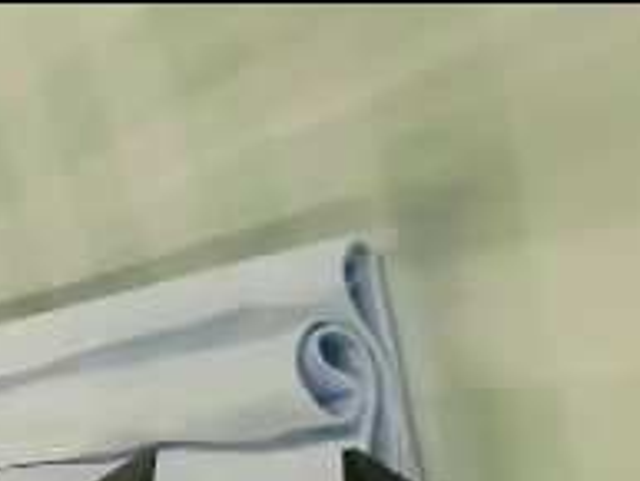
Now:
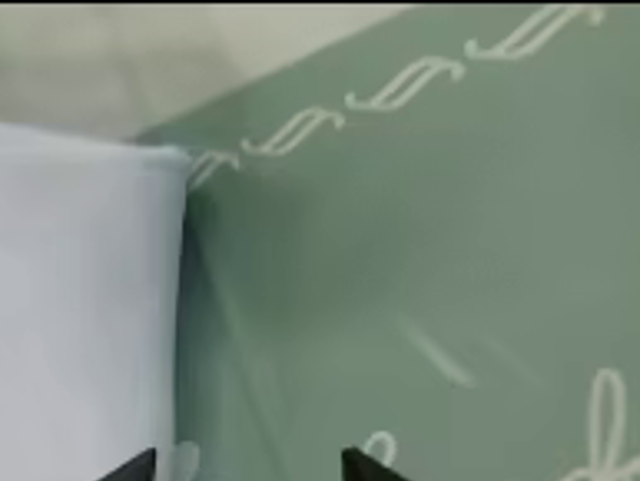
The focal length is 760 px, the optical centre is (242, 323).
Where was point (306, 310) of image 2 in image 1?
out of view
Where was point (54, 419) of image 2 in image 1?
out of view
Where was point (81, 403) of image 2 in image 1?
out of view
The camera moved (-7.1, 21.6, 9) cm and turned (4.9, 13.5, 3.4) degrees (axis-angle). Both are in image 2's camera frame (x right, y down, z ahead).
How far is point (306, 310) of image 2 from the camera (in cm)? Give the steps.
In image 1: out of view, so can't triangulate
Depth ≈ 23.7 cm
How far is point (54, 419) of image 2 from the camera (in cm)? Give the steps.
In image 1: out of view, so can't triangulate
Depth ≈ 27.8 cm
